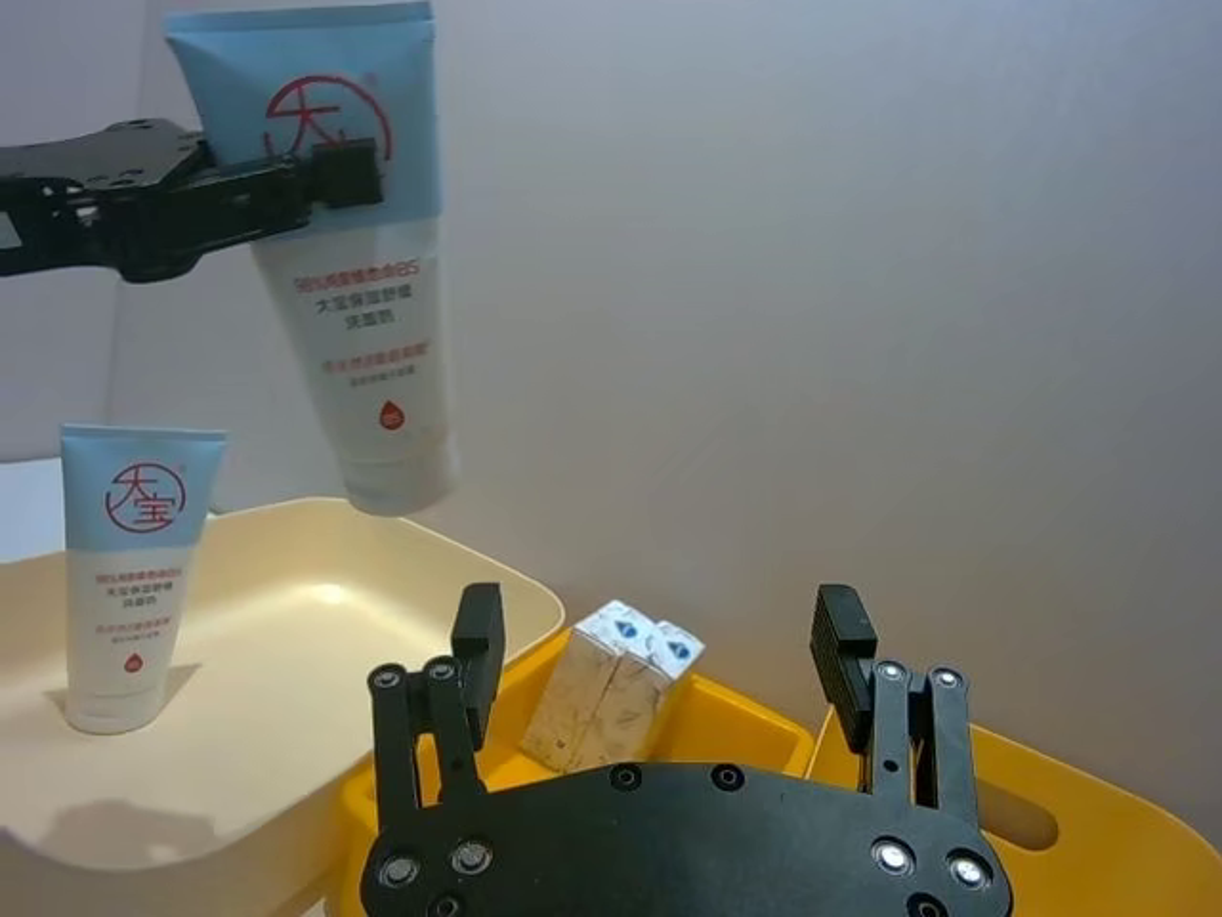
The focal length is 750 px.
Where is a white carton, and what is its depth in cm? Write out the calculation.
Location: (617, 631)
Edge pixels: (533, 755), (633, 607)
Span in the image = sqrt((633 - 533)**2 + (755 - 607)**2) = 179 px
True span ~ 11.3 cm
Depth = focal length * true span / span in the image = 750 * 11.3 / 179 = 47.3 cm
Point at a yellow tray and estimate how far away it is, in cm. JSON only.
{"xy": [715, 725], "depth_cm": 49.6}
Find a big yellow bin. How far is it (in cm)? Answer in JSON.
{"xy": [1083, 849], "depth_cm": 42.4}
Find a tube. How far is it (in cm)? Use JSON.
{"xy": [138, 486], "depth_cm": 39.2}
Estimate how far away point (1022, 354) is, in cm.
41.4
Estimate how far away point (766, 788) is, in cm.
11.7
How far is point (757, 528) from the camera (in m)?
0.493
